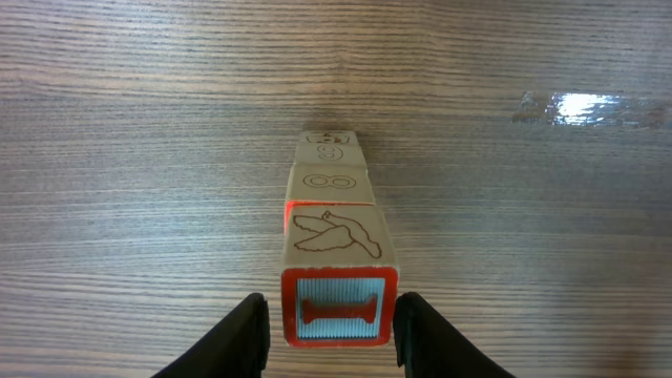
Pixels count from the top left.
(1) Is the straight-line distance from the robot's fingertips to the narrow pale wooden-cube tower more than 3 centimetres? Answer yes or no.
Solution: No
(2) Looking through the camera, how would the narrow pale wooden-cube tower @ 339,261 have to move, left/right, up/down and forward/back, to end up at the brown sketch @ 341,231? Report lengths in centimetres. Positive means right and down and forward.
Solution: 0.1, -0.6, 1.2
